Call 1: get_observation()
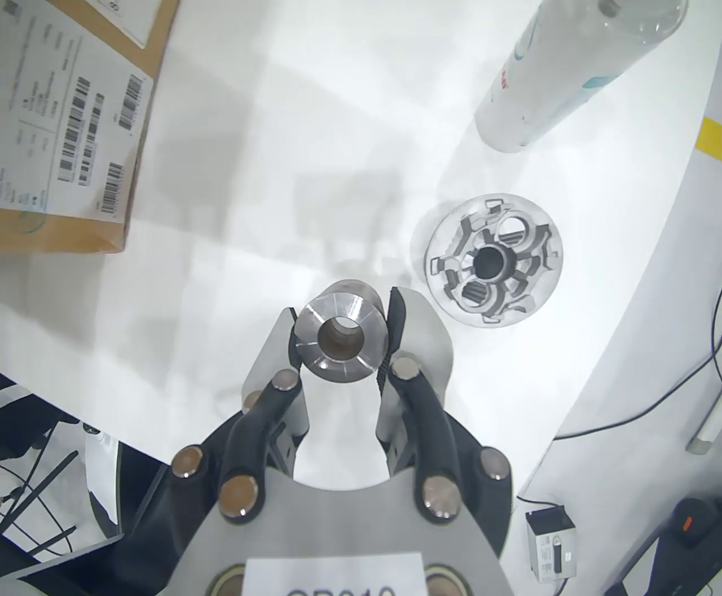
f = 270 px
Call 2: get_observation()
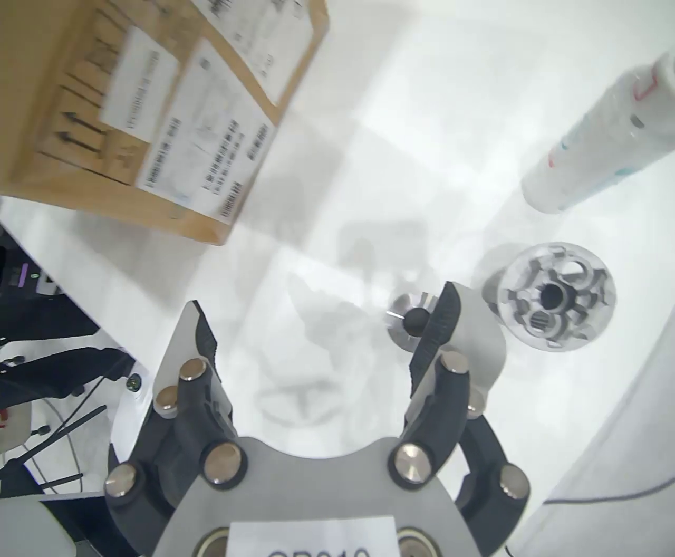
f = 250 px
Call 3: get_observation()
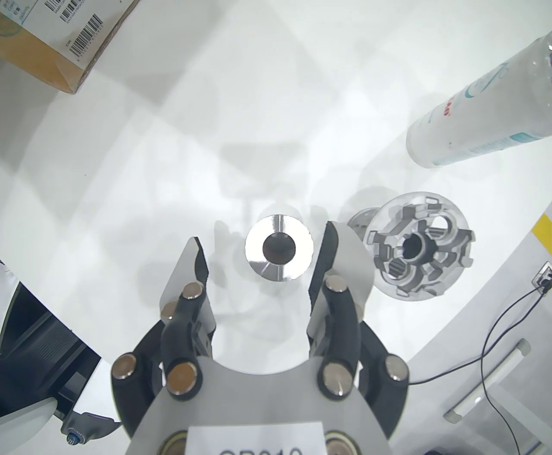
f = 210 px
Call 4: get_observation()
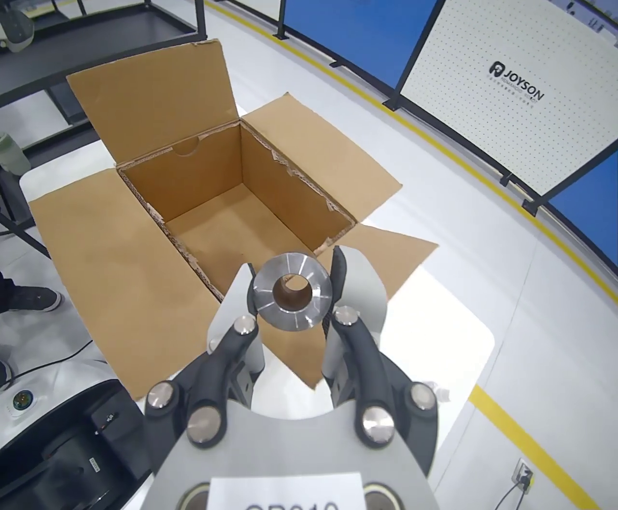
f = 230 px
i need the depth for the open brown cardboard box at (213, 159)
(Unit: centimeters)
Seen from the camera, the open brown cardboard box at (213, 159) lies at a depth of 45.3cm.
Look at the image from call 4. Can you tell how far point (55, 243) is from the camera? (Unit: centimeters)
From the lens, point (55, 243) is about 25.9cm away.
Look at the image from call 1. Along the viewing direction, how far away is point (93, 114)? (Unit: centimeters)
The estimated depth of point (93, 114) from the camera is 14.4cm.
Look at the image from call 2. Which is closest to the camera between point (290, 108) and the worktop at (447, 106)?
Between point (290, 108) and the worktop at (447, 106), the one closer to the camera is the worktop at (447, 106).
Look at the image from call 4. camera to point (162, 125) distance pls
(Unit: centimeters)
The camera sees point (162, 125) at a depth of 35.5cm.
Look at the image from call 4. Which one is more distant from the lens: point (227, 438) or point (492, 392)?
Depth comparison of point (227, 438) and point (492, 392): the farther is point (492, 392).
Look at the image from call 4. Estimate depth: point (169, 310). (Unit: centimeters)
Point (169, 310) appears at a camera distance of 25.3cm.
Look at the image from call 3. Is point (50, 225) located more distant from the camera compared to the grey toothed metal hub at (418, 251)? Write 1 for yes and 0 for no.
1
